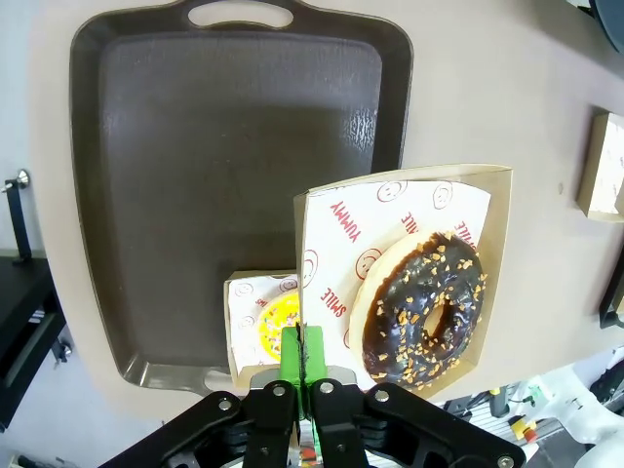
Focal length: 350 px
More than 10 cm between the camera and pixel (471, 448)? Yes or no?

no

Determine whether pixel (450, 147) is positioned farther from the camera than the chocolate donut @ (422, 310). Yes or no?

yes

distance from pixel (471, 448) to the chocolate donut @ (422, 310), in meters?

~0.094 m

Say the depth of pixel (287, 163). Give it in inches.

~12.1 in

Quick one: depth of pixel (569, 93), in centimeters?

~31.8 cm

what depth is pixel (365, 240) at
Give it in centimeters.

~15.5 cm

